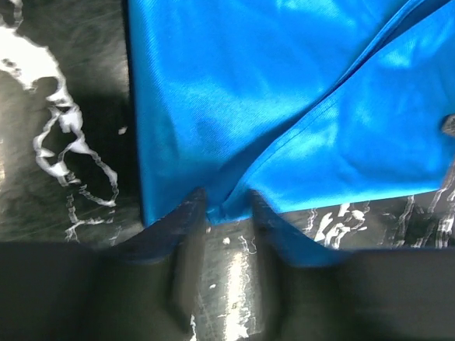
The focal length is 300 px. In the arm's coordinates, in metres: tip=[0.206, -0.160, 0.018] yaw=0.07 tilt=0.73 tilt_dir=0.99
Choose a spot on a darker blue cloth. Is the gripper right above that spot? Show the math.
Darker blue cloth: pixel (303, 86)
Going straight down, the gripper lands at: (222, 192)
Gap right in the image ≈ 0.050 m
Gap up in the image ≈ 0.051 m
Image right, in the arm's axes = (cos(yaw), sin(yaw)) = (cos(0.07), sin(0.07)) = (0.998, 0.070)
Image up, in the arm's axes = (-sin(yaw), cos(yaw)) = (-0.070, 0.998)
Move = gap right * image right + gap up * image up = 0.050 * (0.998, 0.070) + 0.051 * (-0.070, 0.998) = (0.046, 0.054) m
New position = tip + move = (0.206, -0.160) + (0.046, 0.054) = (0.252, -0.106) m
Length of the move = sqrt(0.046^2 + 0.054^2) = 0.071 m
Lined up (within 0.02 m)? 0.071 >= 0.02, so no
